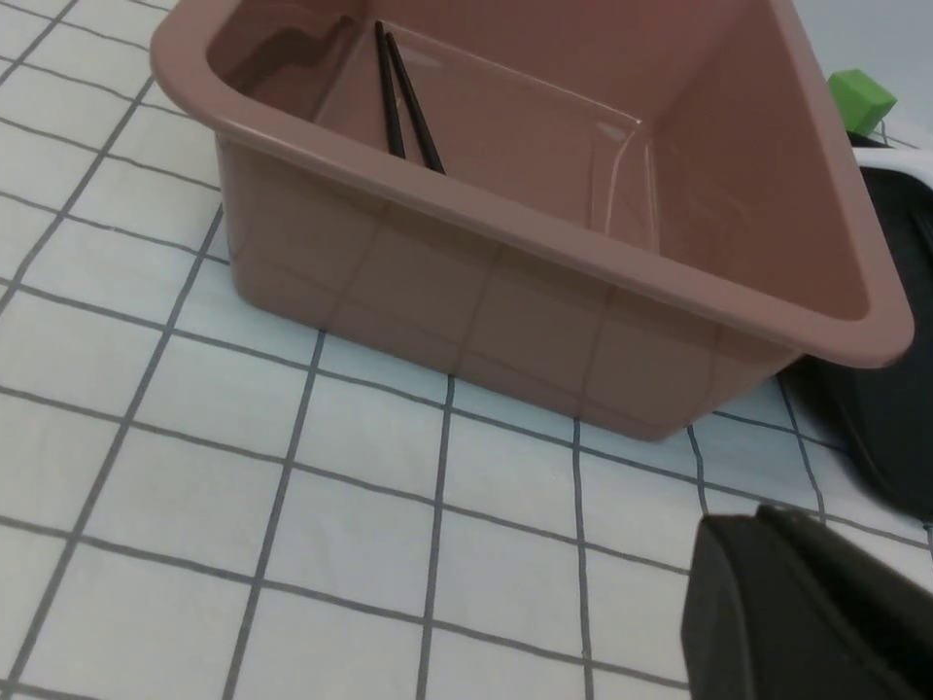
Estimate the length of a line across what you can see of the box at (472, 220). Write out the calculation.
Real size ≈ 21.0 cm
Edge pixels: (224, 220), (878, 220)
Size in the image = 878 - 224 = 654 px
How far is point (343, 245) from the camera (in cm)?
25.3
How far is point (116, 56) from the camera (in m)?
0.37
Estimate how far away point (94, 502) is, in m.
0.23
